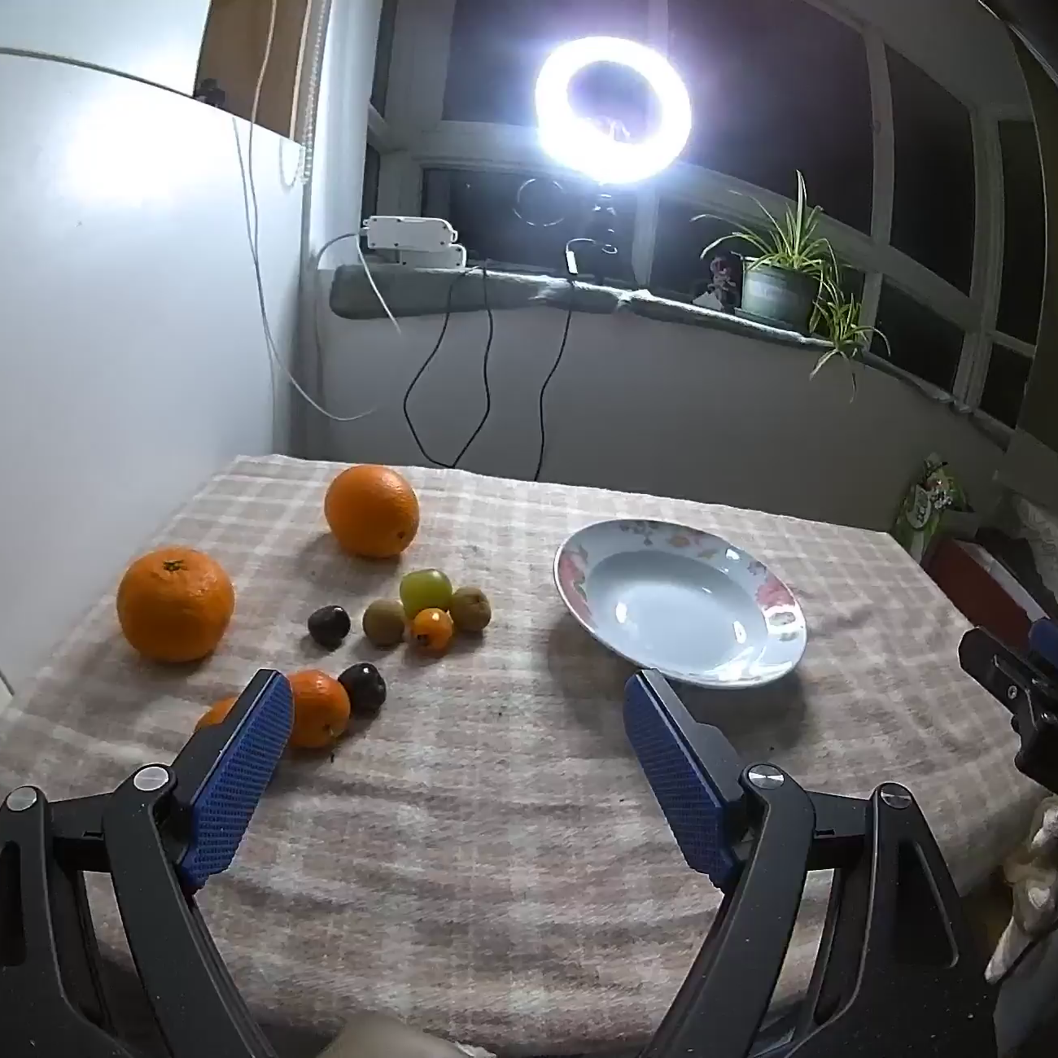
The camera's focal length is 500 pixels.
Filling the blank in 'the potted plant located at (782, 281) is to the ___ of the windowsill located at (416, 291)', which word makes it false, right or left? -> left
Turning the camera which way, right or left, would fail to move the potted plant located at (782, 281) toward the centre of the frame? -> left
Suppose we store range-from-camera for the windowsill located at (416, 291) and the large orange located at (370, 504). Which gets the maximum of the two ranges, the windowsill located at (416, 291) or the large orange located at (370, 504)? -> the windowsill
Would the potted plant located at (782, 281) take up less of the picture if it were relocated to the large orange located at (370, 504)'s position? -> no
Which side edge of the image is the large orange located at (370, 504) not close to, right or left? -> right
